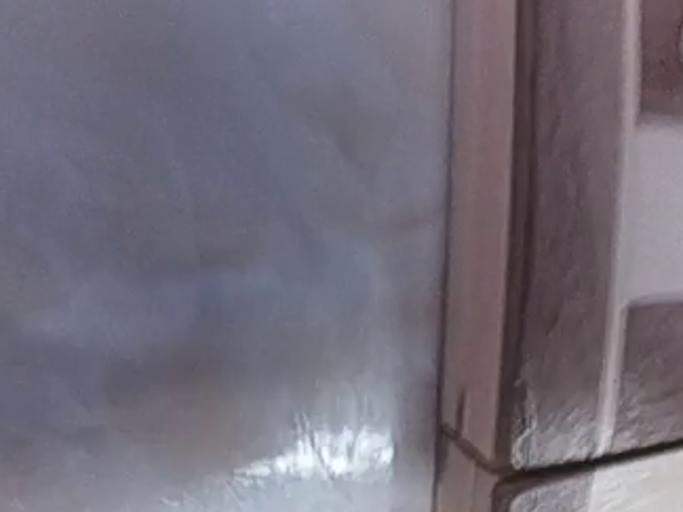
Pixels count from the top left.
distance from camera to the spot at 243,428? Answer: ~0.130 metres.
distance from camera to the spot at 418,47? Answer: ~0.127 metres.
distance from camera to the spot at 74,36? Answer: ~0.110 metres.
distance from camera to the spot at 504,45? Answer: ~0.110 metres.
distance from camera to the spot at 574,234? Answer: ~0.113 metres.
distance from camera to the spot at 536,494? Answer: ~0.120 metres.
